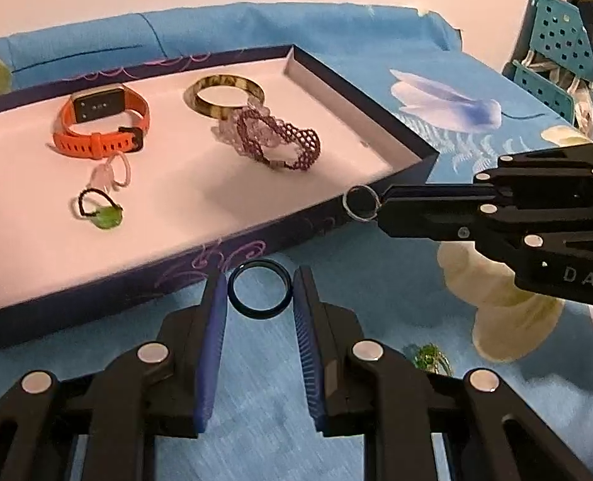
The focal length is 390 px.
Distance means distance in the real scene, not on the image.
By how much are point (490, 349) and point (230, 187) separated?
186 millimetres

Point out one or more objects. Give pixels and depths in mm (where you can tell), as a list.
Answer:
- shallow dark tray (103, 300): 155 mm
- black ring (259, 288)
- orange watch (99, 127)
- green trinket (426, 357): 185 mm
- green-stoned ring (99, 210)
- mottled bangle (223, 89)

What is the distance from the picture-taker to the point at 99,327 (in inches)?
6.38

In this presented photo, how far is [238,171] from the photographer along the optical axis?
0.819 ft

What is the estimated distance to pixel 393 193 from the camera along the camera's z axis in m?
0.17

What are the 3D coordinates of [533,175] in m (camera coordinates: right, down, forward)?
(0.111, -0.025, 0.154)

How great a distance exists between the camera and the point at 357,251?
226 millimetres

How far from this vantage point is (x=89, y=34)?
0.28 metres

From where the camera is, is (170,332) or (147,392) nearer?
(147,392)

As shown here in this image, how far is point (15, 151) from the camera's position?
213 millimetres

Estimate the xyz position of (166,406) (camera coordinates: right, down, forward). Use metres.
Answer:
(-0.025, 0.035, 0.071)

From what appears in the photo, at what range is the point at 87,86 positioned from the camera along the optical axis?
24.6 cm

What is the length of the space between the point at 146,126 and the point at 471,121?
321 mm

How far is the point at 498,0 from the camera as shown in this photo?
2.121ft

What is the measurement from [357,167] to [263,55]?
5.77 inches

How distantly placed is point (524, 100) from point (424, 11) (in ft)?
0.75

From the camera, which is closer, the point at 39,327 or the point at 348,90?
the point at 39,327

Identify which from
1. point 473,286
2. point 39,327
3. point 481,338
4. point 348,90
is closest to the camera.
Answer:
point 39,327
